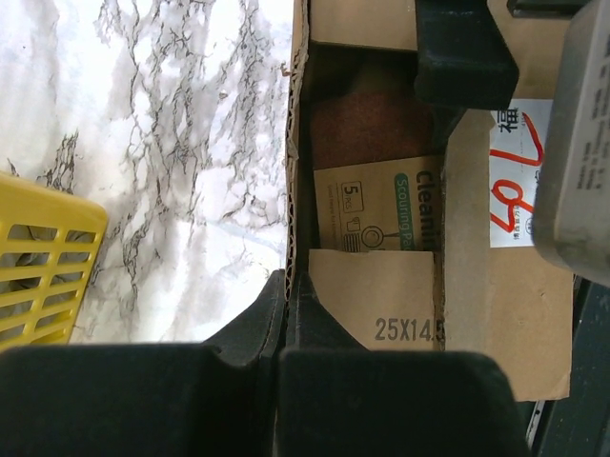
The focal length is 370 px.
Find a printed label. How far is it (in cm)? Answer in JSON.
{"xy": [518, 138], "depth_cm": 18.5}
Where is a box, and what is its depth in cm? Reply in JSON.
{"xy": [497, 302], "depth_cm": 18.5}
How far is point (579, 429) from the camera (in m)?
0.285
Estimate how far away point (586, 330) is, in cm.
28.6
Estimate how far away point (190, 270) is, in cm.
28.8
